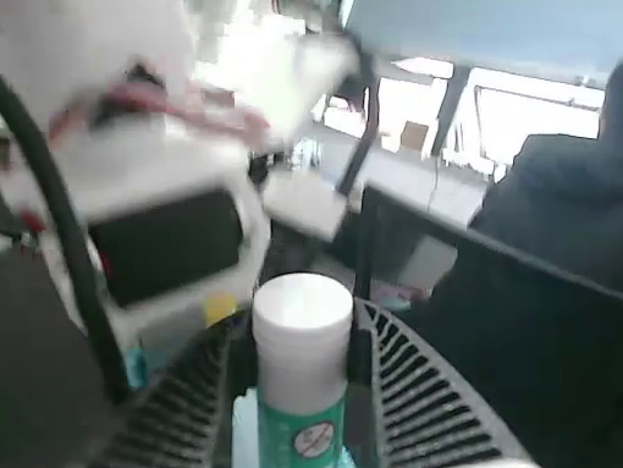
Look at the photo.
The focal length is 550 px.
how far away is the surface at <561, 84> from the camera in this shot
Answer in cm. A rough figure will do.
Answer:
Depth: 251 cm.
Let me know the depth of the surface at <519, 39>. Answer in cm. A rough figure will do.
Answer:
Its depth is about 267 cm.
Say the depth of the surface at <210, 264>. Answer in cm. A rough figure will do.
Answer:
Its depth is about 14 cm.
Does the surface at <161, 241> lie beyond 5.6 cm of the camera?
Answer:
yes
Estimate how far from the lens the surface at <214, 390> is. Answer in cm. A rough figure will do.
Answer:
It's roughly 10 cm from the lens.
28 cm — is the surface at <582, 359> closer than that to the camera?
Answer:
no
